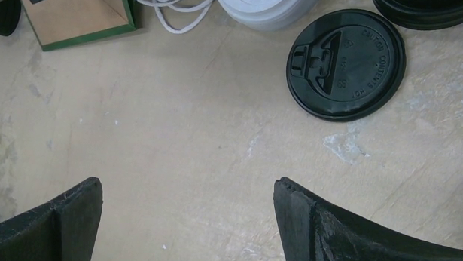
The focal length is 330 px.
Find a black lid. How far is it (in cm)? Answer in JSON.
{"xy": [345, 61], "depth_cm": 25.4}
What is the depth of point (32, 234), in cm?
8.4
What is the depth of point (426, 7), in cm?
21.3
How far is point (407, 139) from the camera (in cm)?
24.6
